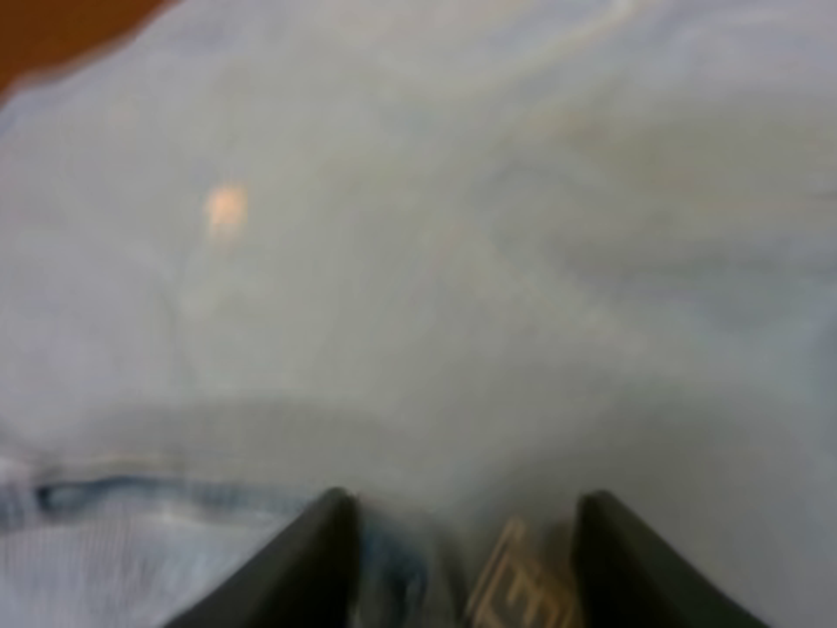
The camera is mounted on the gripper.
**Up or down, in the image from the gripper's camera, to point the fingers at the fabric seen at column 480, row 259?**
Up.

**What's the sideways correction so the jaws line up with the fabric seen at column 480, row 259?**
0.3cm to the right.

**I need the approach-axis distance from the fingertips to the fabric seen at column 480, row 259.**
6.4cm.

